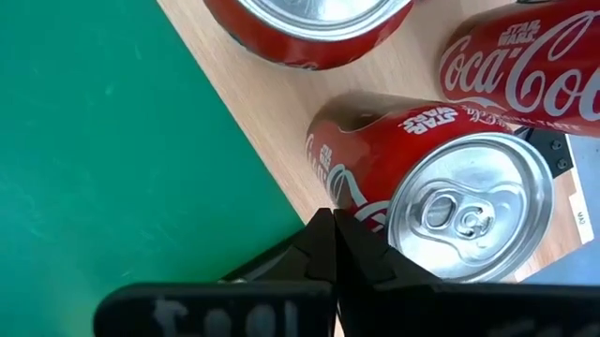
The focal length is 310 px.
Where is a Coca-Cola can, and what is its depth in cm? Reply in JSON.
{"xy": [424, 165], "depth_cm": 9.0}
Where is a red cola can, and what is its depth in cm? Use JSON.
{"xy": [519, 62], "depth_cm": 12.7}
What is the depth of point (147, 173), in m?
0.196
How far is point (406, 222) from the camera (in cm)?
9.6
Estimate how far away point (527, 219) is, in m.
0.105
